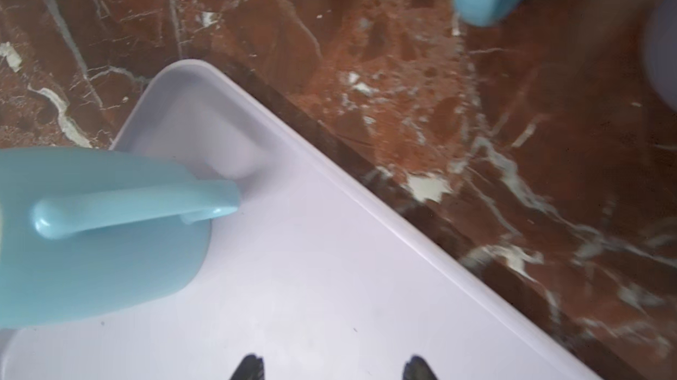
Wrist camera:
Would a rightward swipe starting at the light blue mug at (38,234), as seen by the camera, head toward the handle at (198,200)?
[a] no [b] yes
[b] yes
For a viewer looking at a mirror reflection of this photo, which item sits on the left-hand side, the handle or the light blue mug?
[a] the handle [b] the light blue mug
[a] the handle
